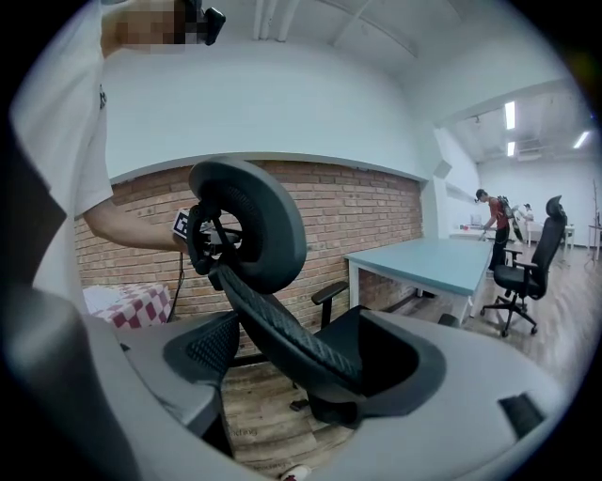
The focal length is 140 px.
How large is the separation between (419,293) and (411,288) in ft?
0.55

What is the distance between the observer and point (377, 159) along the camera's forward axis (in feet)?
3.00

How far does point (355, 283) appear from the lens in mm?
985

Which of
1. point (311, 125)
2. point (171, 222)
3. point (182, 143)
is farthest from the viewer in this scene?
point (311, 125)

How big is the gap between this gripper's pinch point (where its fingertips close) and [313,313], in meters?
0.97

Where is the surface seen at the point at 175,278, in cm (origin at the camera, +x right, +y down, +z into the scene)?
(-74.2, 23.4, 66.9)

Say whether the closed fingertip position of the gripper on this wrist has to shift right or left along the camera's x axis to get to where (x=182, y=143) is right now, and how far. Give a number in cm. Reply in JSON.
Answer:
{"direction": "left", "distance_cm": 61.3}

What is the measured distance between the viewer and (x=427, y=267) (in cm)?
53.6

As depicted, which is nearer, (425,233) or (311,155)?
(311,155)

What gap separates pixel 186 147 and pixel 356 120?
3.775ft

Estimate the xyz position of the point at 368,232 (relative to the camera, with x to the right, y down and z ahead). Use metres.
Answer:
(0.550, -0.057, 1.069)

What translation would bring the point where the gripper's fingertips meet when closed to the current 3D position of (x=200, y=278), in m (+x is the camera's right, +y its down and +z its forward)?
(-0.575, 0.177, 0.612)

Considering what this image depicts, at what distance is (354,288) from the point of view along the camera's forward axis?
38.86 inches

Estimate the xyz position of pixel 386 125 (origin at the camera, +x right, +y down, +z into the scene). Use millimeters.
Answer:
(776, -1028, 946)

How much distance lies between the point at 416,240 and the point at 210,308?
187.2 centimetres

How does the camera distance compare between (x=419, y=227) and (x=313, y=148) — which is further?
(x=419, y=227)

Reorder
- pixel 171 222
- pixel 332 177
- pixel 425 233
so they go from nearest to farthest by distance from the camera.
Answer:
pixel 171 222 → pixel 332 177 → pixel 425 233

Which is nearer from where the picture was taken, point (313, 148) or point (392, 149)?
point (313, 148)

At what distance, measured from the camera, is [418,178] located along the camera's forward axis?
1.14 m

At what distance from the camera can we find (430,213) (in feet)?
4.00

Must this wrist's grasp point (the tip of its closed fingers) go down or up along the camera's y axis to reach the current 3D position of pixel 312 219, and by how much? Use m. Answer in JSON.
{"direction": "up", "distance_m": 0.187}

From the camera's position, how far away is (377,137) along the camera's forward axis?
2.999ft

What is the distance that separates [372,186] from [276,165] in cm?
79.2

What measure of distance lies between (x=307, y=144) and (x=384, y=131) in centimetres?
80.9

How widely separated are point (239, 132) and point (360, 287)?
1333 mm

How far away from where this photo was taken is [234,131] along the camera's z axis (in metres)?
0.61

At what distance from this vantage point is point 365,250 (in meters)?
1.05
